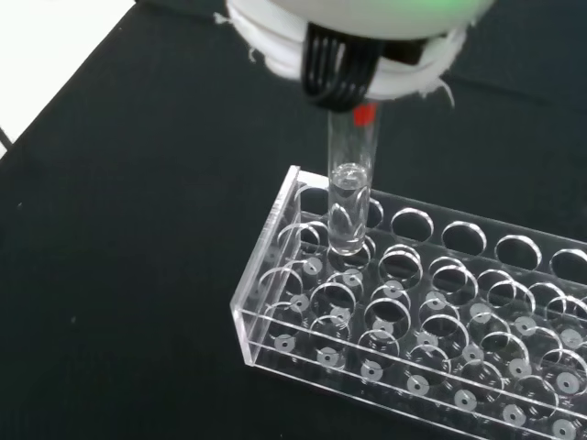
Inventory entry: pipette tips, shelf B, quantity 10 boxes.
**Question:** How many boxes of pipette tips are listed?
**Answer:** The inventory lists 10 boxes of pipette tips.

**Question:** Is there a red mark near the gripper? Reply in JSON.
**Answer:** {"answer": "yes"}

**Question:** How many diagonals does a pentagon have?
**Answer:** A pentagon has five diagonals.

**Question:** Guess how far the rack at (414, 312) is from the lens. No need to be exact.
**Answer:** Roughly 0.31 meters from the viewpoint.

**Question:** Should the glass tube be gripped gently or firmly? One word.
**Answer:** Gently

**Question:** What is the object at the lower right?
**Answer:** A clear plastic rack

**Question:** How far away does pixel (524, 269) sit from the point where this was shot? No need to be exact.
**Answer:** Roughly 0.33 meters from the viewpoint.

